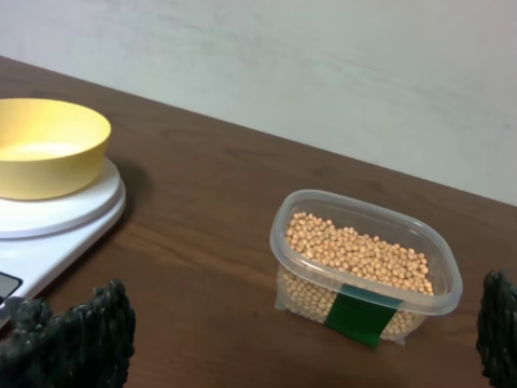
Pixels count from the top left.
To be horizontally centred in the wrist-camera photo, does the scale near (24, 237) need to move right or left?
right
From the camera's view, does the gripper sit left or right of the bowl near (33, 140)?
right
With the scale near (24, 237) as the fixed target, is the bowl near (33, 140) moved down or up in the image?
down
